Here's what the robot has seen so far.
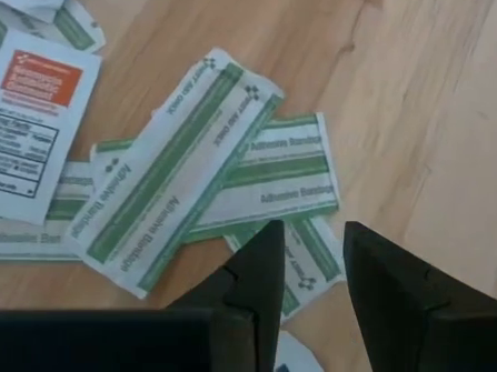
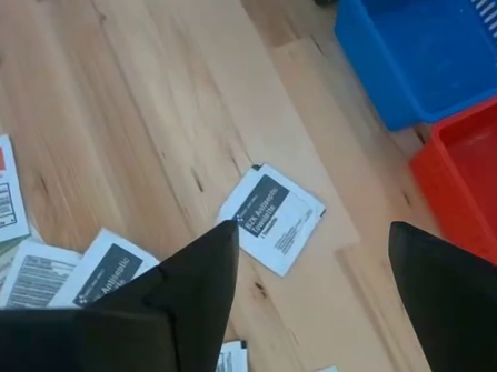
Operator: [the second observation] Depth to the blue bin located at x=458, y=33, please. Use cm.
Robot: Approx. 29.4 cm.
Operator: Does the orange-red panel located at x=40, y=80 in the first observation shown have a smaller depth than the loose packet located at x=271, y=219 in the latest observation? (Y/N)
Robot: Y.
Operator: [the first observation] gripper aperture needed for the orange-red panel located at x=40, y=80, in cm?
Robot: Approx. 1.5 cm.
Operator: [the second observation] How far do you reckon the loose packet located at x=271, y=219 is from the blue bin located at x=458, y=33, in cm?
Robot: Approx. 21.8 cm.
